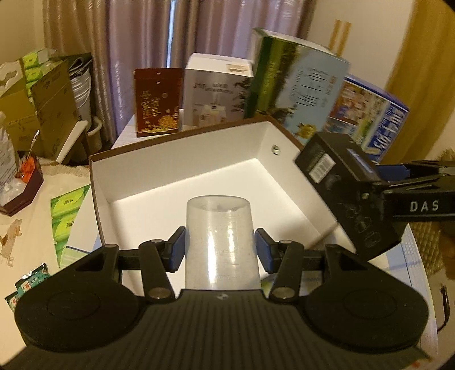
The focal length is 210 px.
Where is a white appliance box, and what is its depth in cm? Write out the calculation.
Pixel: (216, 91)
Edges: (182, 90), (248, 97)
Apparent size = √((248 − 182)² + (97 − 90)²) = 66 px
True size ≈ 14.0 cm
Distance from the camera = focal length × true size ÷ apparent size = 210 × 14.0 ÷ 66 = 44.5 cm
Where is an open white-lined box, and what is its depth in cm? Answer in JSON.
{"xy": [182, 159], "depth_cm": 38.4}
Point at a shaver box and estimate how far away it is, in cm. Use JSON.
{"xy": [350, 193], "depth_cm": 14.4}
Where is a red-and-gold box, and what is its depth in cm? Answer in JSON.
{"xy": [158, 101], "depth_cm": 44.8}
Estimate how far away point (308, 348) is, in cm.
3.6
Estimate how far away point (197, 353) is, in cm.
3.7
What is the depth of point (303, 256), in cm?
8.4
